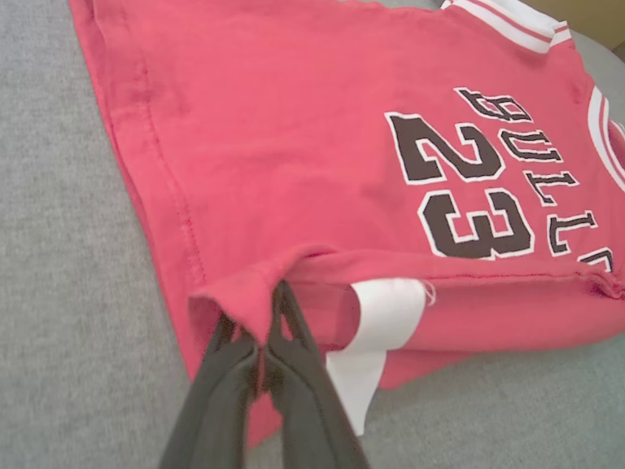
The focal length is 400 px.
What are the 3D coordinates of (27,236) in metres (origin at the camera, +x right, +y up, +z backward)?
(-0.098, 0.000, -0.125)

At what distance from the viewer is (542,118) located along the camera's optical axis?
0.32 meters

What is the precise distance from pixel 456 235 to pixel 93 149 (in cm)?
17.6

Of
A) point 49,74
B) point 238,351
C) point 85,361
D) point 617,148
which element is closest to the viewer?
point 238,351

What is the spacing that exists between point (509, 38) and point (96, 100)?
320mm

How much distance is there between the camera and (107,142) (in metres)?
0.15

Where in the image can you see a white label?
[381, 319]

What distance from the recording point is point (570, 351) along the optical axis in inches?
9.26

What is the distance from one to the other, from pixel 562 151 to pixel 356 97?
0.18m

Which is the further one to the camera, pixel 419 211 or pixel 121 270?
pixel 419 211

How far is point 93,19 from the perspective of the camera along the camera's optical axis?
0.17 meters

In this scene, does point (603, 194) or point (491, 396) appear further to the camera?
point (603, 194)

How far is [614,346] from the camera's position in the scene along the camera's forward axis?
0.849 feet

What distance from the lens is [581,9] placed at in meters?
0.64

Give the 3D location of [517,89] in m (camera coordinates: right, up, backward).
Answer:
(0.154, 0.110, -0.327)

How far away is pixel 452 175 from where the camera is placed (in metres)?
0.23

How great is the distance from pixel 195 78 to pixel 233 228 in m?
0.08

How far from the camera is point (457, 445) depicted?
17.6 cm
